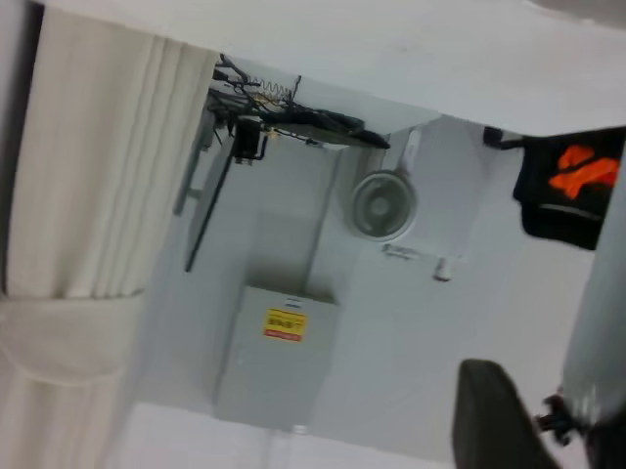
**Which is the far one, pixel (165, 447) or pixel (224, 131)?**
pixel (165, 447)

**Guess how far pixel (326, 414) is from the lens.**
around 8.5 ft

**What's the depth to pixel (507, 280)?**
around 8.4 ft

